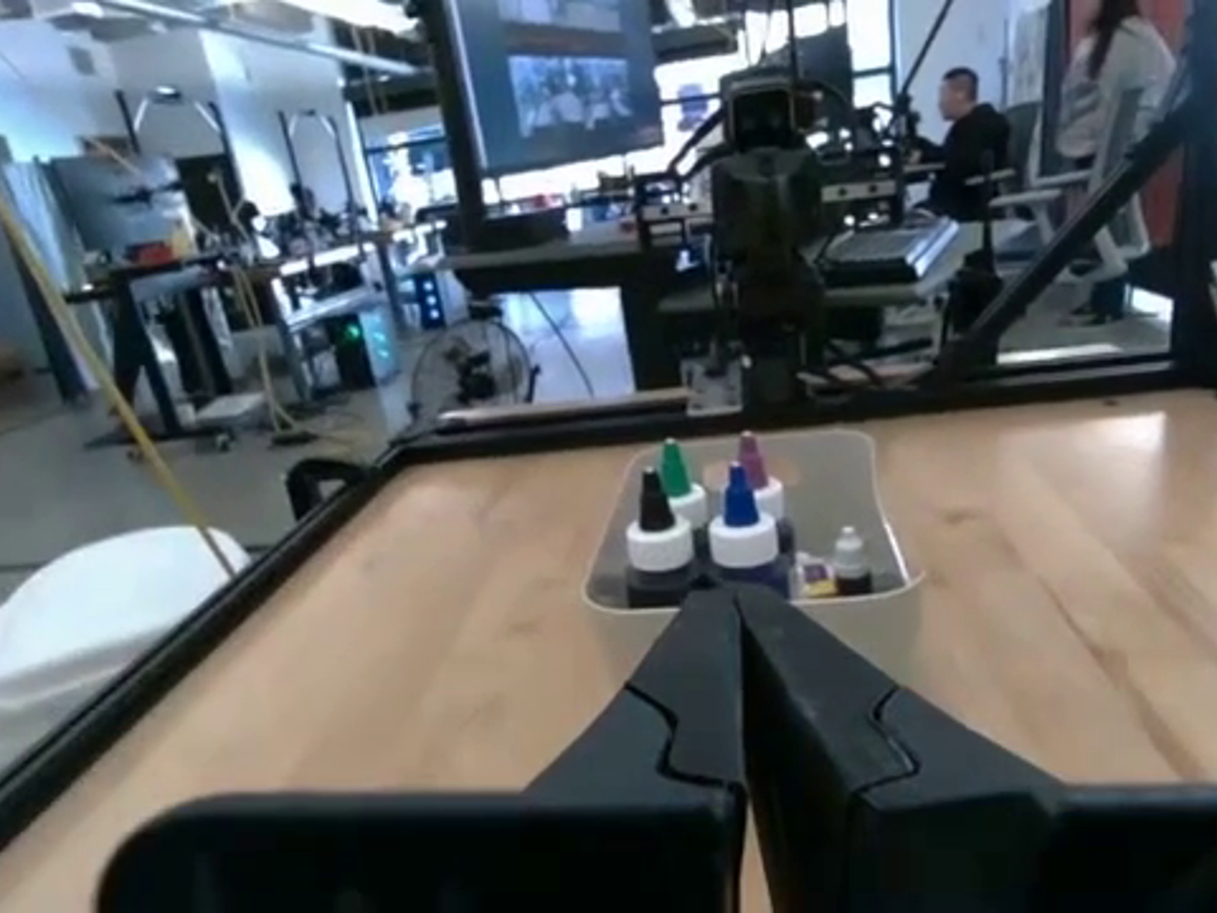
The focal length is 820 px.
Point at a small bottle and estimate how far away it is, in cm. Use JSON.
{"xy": [655, 533], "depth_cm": 33.9}
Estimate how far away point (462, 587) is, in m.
0.548
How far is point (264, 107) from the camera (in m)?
4.650
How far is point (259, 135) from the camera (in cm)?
463.3
